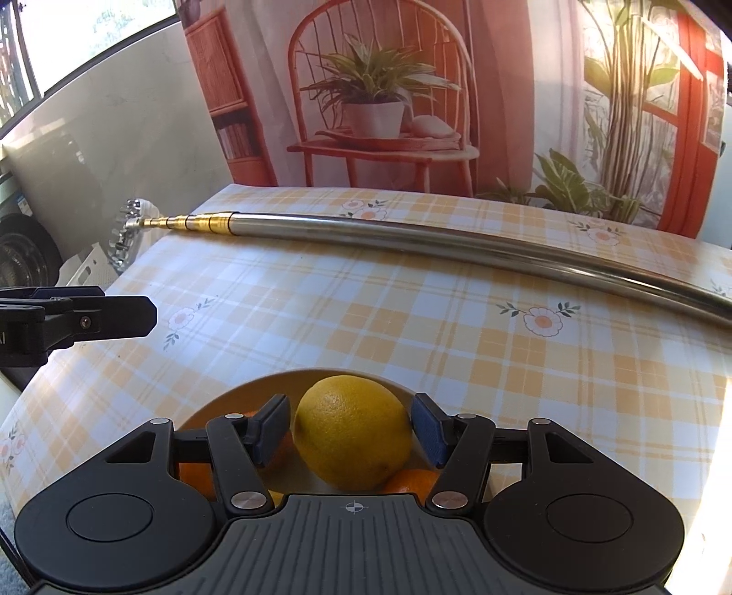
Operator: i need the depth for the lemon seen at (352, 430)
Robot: 11.3cm
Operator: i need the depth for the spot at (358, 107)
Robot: 62.8cm
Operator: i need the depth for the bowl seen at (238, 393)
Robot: 20.2cm
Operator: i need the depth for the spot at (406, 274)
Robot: 29.4cm
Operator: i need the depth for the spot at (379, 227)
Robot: 30.8cm
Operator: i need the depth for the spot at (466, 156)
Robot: 60.4cm
